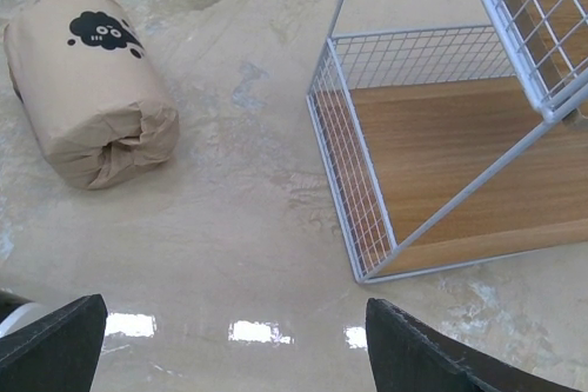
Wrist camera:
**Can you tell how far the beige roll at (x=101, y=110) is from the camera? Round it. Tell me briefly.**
The z-distance from the camera to the beige roll at (x=101, y=110) is 32 cm.

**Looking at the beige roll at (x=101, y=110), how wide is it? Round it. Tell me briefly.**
For the beige roll at (x=101, y=110), the width is 10 cm.

